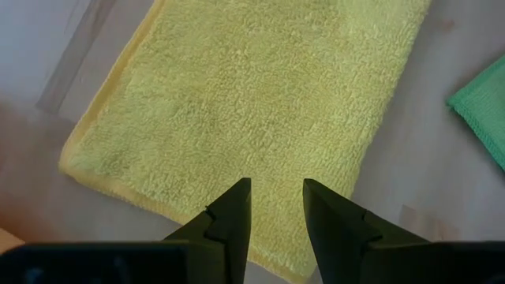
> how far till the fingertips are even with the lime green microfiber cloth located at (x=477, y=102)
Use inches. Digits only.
2.7
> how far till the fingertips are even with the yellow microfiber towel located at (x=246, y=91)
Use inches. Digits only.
2.2
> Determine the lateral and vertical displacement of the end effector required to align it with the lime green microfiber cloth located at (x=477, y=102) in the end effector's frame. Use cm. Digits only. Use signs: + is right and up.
(+13.6, +2.5)
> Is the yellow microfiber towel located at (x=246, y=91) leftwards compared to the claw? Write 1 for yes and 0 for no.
1
